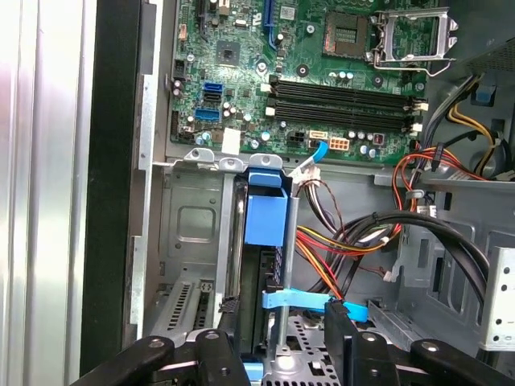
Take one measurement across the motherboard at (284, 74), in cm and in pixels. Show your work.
True size ≈ 24.7 cm
Opposite edges: (173, 68), (425, 83)
Size in pixels = √((425 - 173)² + (83 - 68)²) = 252 px
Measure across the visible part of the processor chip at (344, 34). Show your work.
True size ≈ 4.1 cm
Opposite edges: (325, 33), (366, 37)
Size in pixels = √((366 - 325)² + (37 - 33)²) = 41 px
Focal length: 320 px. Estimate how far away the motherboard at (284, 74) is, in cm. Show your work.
Depth = focal length · true size / size in pixels = 320 · 24.7 / 252 = 31.4 cm
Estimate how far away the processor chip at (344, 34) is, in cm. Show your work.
Depth = focal length · true size / size in pixels = 320 · 4.1 / 41 = 32.0 cm
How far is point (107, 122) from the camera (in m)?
0.144
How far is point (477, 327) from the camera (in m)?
0.231
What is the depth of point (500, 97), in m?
0.337
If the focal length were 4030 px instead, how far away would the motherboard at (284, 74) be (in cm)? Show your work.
Depth = focal length · true size / size in pixels = 4030 · 24.7 / 252 = 395.0 cm
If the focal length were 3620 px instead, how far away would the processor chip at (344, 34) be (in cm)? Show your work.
Depth = focal length · true size / size in pixels = 3620 · 4.1 / 41 = 362.0 cm
